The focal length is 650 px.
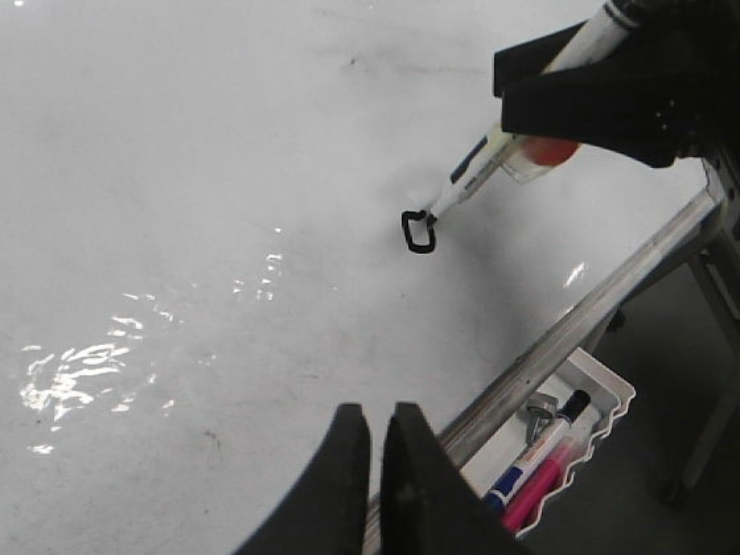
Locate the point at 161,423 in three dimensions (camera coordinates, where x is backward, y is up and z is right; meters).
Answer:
(-0.224, -0.049, -0.070)

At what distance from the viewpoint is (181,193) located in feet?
0.775

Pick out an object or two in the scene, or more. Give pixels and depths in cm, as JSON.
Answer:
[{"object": "white ridged tray", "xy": [570, 431], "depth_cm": 54.7}]

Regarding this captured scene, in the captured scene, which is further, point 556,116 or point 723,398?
point 723,398

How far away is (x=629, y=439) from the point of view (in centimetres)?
142.9

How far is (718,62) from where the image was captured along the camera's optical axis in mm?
240

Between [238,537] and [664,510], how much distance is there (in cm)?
131.2

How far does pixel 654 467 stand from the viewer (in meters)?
1.392

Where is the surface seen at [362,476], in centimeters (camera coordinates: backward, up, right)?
(-9.0, -2.7, -0.1)

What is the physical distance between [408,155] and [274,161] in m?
0.078

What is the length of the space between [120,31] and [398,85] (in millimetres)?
132

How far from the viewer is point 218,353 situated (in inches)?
9.45

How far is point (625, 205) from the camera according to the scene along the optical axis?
46.3cm

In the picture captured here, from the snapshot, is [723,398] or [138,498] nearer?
[138,498]

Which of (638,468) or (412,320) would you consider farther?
(638,468)

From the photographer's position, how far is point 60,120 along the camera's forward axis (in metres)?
0.212

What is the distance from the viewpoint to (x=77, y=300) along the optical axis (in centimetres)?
21.1
